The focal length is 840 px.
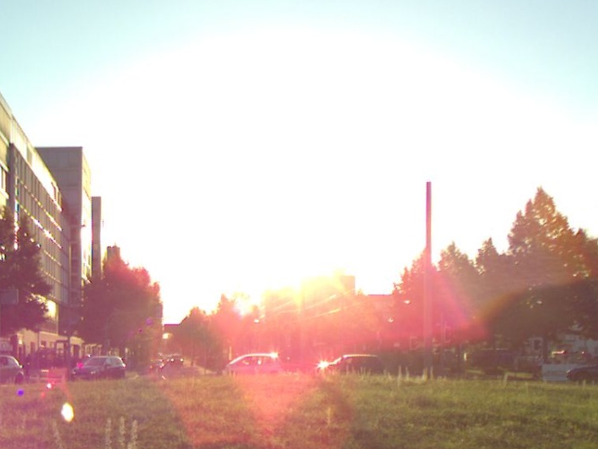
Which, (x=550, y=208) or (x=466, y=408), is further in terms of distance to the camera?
(x=550, y=208)

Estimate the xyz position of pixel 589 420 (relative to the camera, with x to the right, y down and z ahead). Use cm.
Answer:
(396, 271, 1277)

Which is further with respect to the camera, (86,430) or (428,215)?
(428,215)

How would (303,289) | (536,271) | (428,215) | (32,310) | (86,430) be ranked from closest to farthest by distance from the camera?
(86,430) → (428,215) → (32,310) → (303,289) → (536,271)

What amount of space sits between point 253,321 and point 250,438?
69689mm

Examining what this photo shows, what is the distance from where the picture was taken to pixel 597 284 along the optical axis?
7286cm

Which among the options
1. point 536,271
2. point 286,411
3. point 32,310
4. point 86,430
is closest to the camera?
point 86,430

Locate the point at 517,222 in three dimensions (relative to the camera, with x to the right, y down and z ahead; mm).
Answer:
(17588, 92, 76973)

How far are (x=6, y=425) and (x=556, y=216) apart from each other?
6784 centimetres

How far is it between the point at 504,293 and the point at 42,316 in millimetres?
39685

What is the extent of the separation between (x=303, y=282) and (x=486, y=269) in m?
21.7

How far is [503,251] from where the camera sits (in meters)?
74.7

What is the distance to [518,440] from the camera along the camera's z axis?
35.5 feet

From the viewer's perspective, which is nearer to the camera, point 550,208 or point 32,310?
point 32,310

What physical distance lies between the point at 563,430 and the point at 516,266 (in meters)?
63.1

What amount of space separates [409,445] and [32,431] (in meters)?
5.21

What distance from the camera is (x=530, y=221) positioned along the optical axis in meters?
75.5

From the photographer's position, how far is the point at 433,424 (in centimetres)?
1262

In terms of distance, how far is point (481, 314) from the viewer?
83298 mm

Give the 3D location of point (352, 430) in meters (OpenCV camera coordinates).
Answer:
(0.69, 2.65, 11.39)

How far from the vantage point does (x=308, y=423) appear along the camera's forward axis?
12.6 m

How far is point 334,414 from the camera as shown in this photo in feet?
44.8

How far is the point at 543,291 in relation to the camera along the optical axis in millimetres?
70255
